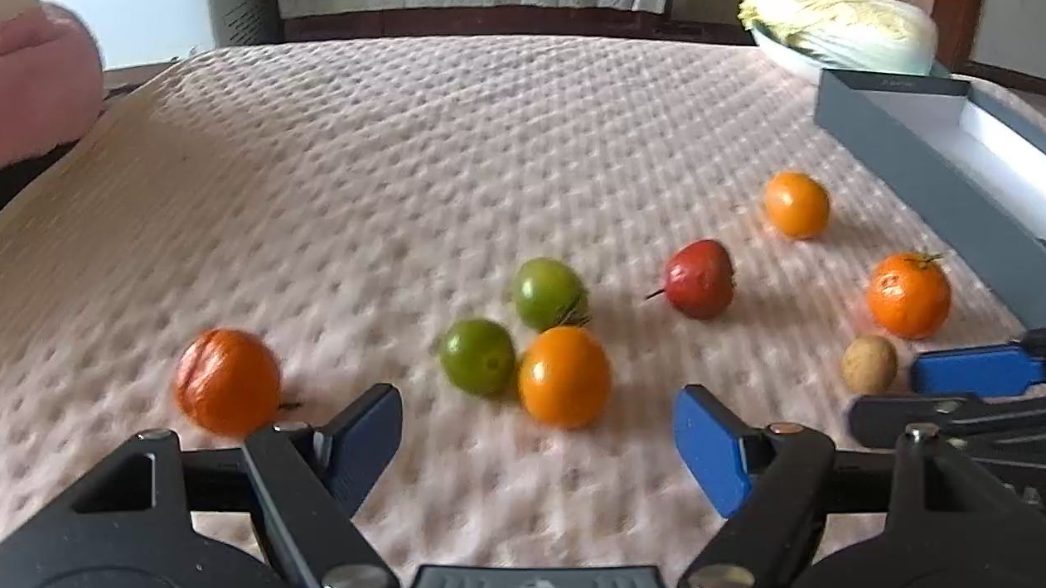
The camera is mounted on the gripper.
(1) For an arm entering from the left edge of the camera's view, which of the red fruit @ (699, 279) or the pink quilted bedcover @ (408, 146) is first in line?
Solution: The pink quilted bedcover.
(2) For someone opposite the camera, to bring the wrinkled tangerine @ (228, 381) closer to the small brown fruit @ (870, 363), should I say move it to your left or right?
Solution: Left.
(3) Would a line sliding down from the top of the photo reach the pink quilted bedcover @ (408, 146) before the wrinkled tangerine @ (228, 381)?
Solution: Yes.
(4) Would tapping the small brown fruit @ (870, 363) from the right move it closer to the middle of the image?
Solution: Yes.
(5) If you cropped inward from the left edge of this photo, which would be cut off first, the red fruit @ (699, 279) or the pink quilted bedcover @ (408, 146)?
Solution: The pink quilted bedcover.
(6) Cutting a taut straight cable from the camera to each object, which object, the red fruit @ (699, 279) or the pink quilted bedcover @ (408, 146), gets the shorter cable?
Solution: The red fruit.
